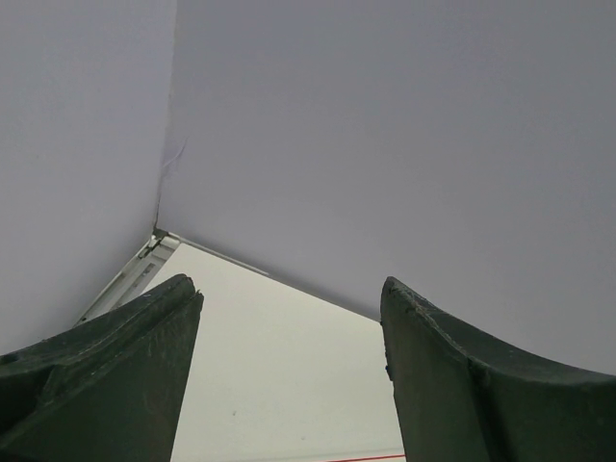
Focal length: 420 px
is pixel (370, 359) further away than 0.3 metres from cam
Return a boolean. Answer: True
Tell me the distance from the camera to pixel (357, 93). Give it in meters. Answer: Approx. 0.521 metres.
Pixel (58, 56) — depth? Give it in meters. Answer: Approx. 0.351 metres.
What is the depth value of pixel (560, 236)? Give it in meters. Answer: Approx. 0.562 metres.
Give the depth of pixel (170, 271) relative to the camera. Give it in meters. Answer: Approx. 0.668 metres.
